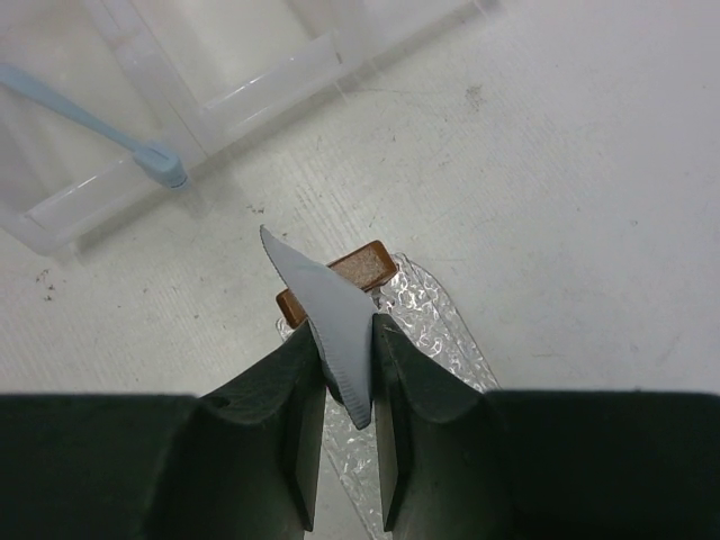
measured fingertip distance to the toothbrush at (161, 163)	16.7 centimetres.
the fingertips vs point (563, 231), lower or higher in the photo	Lower.
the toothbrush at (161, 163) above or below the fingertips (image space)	Above.
